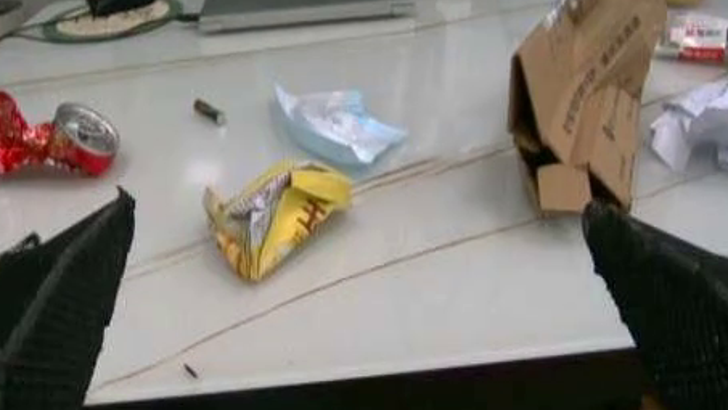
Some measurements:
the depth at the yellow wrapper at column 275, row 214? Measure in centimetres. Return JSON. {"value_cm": 33.5}
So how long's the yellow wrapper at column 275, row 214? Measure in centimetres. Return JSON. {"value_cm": 9.6}
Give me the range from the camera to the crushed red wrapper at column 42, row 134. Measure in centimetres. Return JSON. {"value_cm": 44.7}
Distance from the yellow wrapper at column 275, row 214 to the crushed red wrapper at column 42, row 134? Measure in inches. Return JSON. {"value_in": 9.5}
